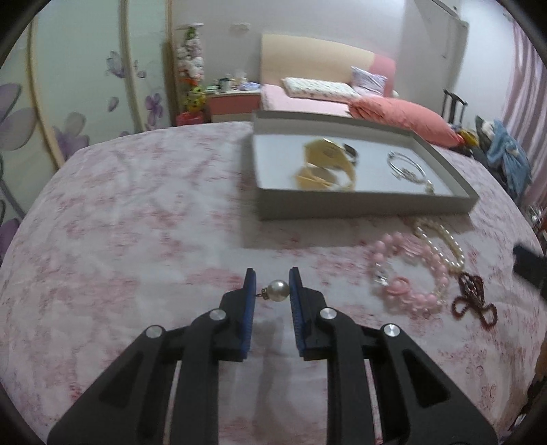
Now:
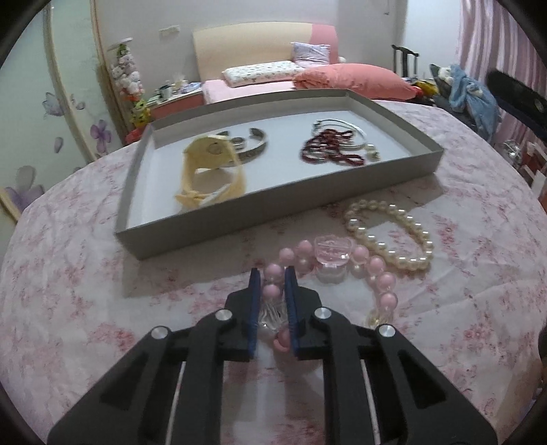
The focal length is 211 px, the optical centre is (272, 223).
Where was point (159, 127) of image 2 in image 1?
[261, 116]
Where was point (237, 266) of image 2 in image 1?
[349, 241]
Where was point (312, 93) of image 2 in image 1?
[383, 126]
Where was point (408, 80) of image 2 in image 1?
[452, 128]
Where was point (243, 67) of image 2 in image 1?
[303, 80]
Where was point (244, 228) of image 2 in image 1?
[351, 216]
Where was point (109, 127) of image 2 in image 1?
[163, 103]
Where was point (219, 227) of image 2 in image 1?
[339, 209]
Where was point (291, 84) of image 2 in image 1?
[346, 107]
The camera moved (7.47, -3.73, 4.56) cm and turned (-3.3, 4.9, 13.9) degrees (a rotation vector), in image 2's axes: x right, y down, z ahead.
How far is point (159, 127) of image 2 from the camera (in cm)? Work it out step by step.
Same point in image 1: (261, 116)
Lens distortion: too large to triangulate
Estimated depth ≈ 24.1 cm
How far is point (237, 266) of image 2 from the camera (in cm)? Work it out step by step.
Same point in image 1: (349, 241)
Lens distortion: small
Without the rotation = (349, 241) rotated by (3.3, -4.9, -13.9) degrees = (330, 212)
Disparity in x = 330 - 237 = 93 px
Pixels from centre = 330 - 272 = 58 px
Depth = (focal length × move right - pixels from centre × move ahead) / disparity = (211 × 7.47 - 58 × 4.56) / 93 = (1576.17 - 264.48) / 93 = 1311.69 / 93 = 14.1 cm
